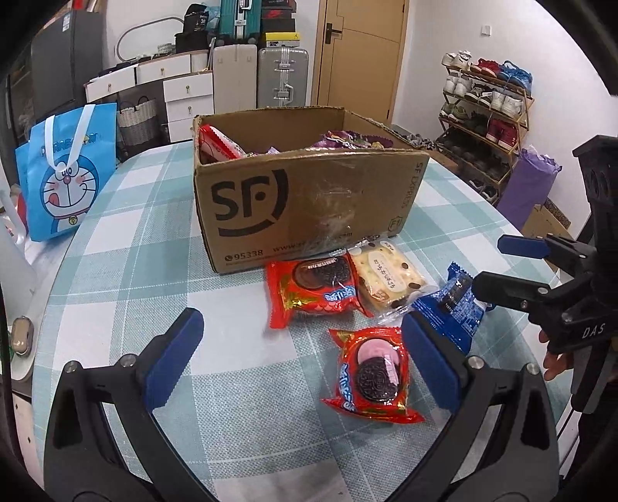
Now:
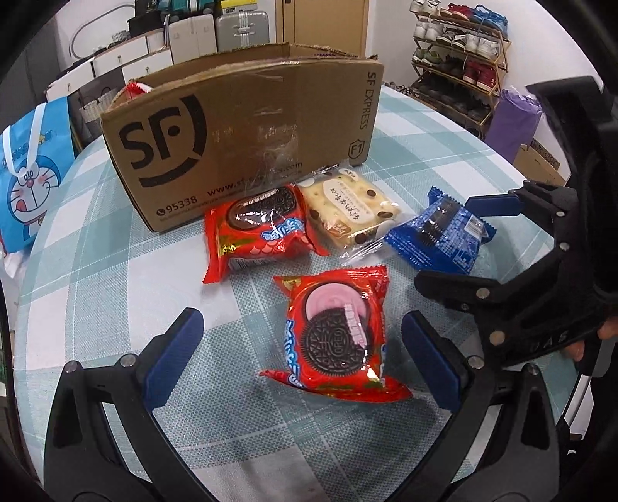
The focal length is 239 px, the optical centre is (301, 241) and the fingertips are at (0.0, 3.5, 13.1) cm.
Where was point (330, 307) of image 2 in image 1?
[375, 356]
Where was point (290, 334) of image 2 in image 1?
[345, 374]
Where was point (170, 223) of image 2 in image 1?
[233, 268]
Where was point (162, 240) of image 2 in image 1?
[223, 281]
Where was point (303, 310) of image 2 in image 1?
[355, 357]
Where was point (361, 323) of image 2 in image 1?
[395, 368]
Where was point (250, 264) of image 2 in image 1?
[308, 316]
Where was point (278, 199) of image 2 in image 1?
[338, 267]
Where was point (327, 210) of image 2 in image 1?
[370, 278]
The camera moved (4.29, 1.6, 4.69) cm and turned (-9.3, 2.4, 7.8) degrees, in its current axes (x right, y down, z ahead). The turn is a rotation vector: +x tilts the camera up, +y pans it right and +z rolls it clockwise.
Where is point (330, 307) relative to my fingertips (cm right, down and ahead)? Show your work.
Match in image 1: (375, 356)
Lens distortion: too large to triangulate
Estimated depth ≈ 13.1 cm
Right of the camera = (x − centre x) × depth ÷ focal length = (330 − 301) × 13.1 ÷ 239 = 1.6 cm
Down from the camera = (y − centre y) × depth ÷ focal length = (307 − 241) × 13.1 ÷ 239 = 3.6 cm
From the fingertips = (right, down, depth) − fingertips = (1.6, 3.6, 13.1) − (0.0, 3.5, 13.1) = (1.6, 0.1, 0.0) cm
Between the fingers? yes
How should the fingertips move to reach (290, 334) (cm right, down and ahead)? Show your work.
Match in image 1: (345, 374)
Lens distortion: too large to triangulate
Estimated depth ≈ 12.2 cm
Right of the camera ≈ -0.6 cm
Down from the camera ≈ 5.0 cm
From the fingertips = (right, down, depth) − fingertips = (-0.6, 5.0, 12.2) − (0.0, 3.5, 13.1) = (-0.6, 1.5, -0.9) cm
Between the fingers? maybe
